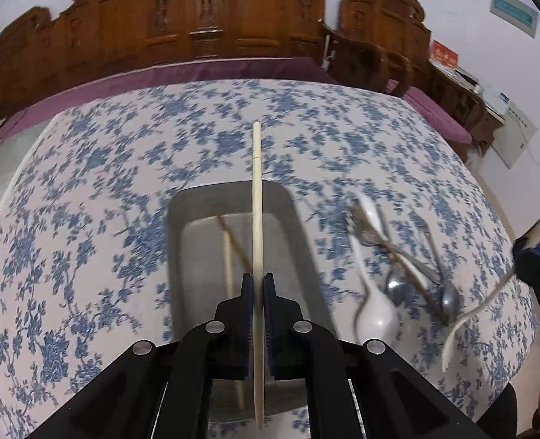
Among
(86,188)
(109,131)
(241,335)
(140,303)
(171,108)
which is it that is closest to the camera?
(241,335)

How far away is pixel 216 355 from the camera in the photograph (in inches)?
2.64

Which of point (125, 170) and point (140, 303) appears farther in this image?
point (125, 170)

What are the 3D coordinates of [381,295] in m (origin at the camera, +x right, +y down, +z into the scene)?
(0.122, 0.081, 0.225)

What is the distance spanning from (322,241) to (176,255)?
0.161 metres

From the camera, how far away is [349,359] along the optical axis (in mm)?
68

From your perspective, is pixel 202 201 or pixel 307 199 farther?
pixel 307 199

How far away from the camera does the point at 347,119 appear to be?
451 millimetres

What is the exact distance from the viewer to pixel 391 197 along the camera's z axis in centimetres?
33.0

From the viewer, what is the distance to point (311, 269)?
0.205 metres

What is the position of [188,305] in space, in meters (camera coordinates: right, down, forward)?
(-0.077, 0.082, 0.206)

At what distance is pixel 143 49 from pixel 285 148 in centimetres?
103.3

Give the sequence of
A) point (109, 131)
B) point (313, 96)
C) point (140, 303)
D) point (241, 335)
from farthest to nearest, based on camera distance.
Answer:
point (313, 96) > point (109, 131) > point (140, 303) > point (241, 335)

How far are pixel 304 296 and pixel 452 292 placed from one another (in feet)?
0.744

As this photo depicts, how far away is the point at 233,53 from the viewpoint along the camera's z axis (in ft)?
3.042

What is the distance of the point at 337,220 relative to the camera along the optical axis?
0.290 meters

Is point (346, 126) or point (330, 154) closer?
point (330, 154)

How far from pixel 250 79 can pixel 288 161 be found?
0.324 m

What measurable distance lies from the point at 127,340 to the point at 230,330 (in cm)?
17.3

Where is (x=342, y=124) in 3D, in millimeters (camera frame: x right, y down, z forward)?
(148, -190, 433)

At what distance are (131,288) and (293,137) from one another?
0.329 metres

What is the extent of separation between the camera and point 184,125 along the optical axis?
1.225 ft

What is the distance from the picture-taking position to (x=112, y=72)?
80.5cm
